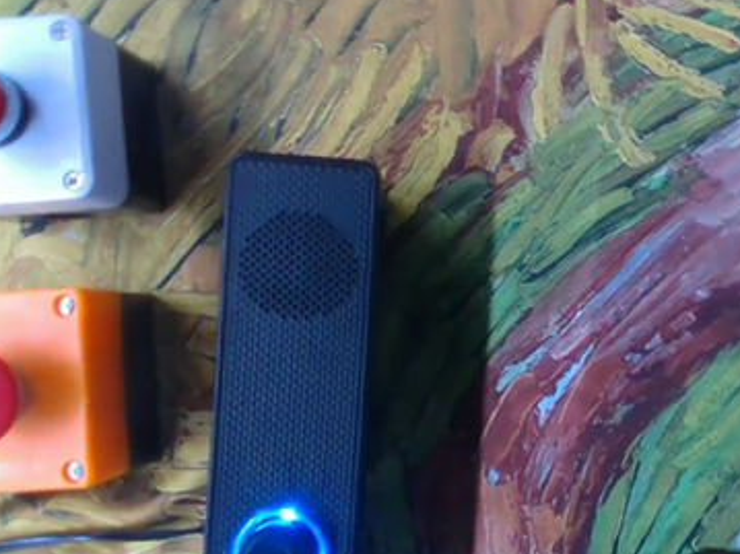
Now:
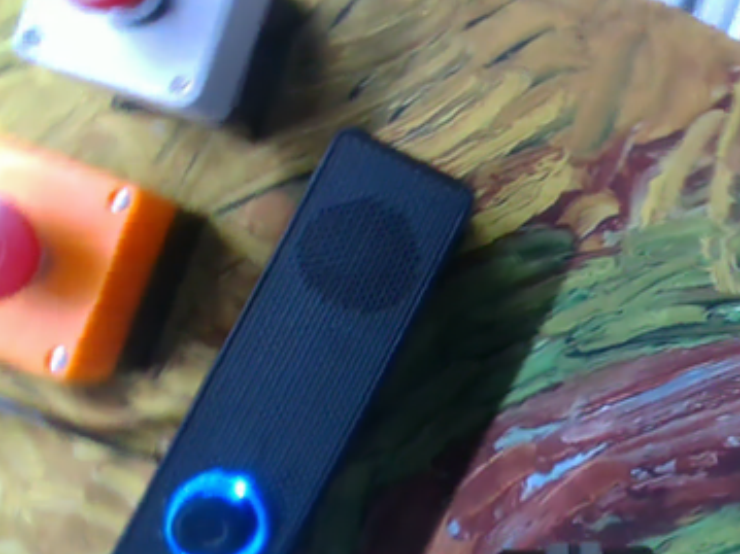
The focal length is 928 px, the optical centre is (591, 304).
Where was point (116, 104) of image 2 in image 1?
[25, 227]
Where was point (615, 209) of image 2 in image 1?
[511, 134]
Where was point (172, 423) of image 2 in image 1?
[203, 492]
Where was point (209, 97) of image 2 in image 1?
[103, 182]
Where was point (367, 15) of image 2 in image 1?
[214, 51]
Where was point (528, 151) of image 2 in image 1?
[412, 114]
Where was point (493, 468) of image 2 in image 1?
[504, 409]
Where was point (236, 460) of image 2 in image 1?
[271, 493]
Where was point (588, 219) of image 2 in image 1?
[491, 153]
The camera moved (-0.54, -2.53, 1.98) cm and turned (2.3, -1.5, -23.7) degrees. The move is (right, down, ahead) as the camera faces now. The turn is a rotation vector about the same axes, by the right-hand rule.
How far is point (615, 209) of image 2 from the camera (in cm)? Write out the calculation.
In image 1: (511, 134)
Lens distortion: small
With the camera's turn undone = (511, 134) rotated by (-2.3, 1.5, 23.7) degrees = (602, 159)
Disparity in y = 159 - 209 = -50 px
Pixels from centre = 159 - 304 = -145 px
Depth = (focal length * move down - pixels from centre * move ahead) / disparity = (928 * (-2.53) - (-145) * 1.98) / (-50) = (-2347.84 - (-287.1)) / (-50) = -2060.74 / (-50) = 41.2 cm
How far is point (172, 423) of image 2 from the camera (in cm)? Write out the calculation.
In image 1: (203, 492)
Lens distortion: small
With the camera's turn undone = (203, 492) rotated by (-2.3, 1.5, 23.7) degrees = (179, 361)
Disparity in y = 361 - 423 = -62 px
Pixels from centre = 361 - 304 = 57 px
Depth = (focal length * move down - pixels from centre * move ahead) / disparity = (928 * (-2.53) - 57 * 1.98) / (-62) = (-2347.84 - 112.86) / (-62) = -2460.7 / (-62) = 39.7 cm
